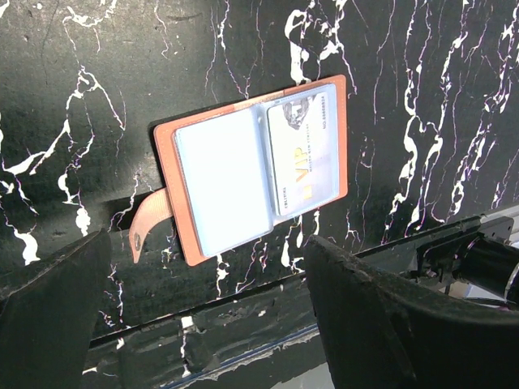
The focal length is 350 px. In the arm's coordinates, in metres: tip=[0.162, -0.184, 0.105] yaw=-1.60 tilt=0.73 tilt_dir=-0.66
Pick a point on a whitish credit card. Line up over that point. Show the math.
Whitish credit card: at (303, 157)
Where the gripper would land: (139, 187)
Error right in the picture ≈ 0.126 m
Error up in the picture ≈ 0.011 m
Picture right, in the arm's axes = (cos(yaw), sin(yaw)) = (cos(-1.60), sin(-1.60)) = (-0.029, -1.000)
Picture up, in the arm's axes = (-sin(yaw), cos(yaw)) = (1.000, -0.029)
Move = error right * picture right + error up * picture up = 0.126 * (-0.029, -1.000) + 0.011 * (1.000, -0.029) = (0.007, -0.126) m
Goal = tip + move = (0.162, -0.184) + (0.007, -0.126) = (0.169, -0.310) m
Length of the move = sqrt(0.007^2 + (-0.126)^2) = 0.126 m
Already lined up (within 0.02 m)? 0.126 >= 0.02, so no
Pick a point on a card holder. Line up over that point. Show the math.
Card holder: at (253, 160)
Where the gripper would land: (139, 187)
Error right in the picture ≈ 0.081 m
Error up in the picture ≈ 0.012 m
Picture right, in the arm's axes = (cos(yaw), sin(yaw)) = (cos(-1.60), sin(-1.60)) = (-0.029, -1.000)
Picture up, in the arm's axes = (-sin(yaw), cos(yaw)) = (1.000, -0.029)
Move = error right * picture right + error up * picture up = 0.081 * (-0.029, -1.000) + 0.012 * (1.000, -0.029) = (0.010, -0.081) m
Goal = tip + move = (0.162, -0.184) + (0.010, -0.081) = (0.172, -0.265) m
Length of the move = sqrt(0.010^2 + (-0.081)^2) = 0.082 m
Already lined up (within 0.02 m)? 0.082 >= 0.02, so no
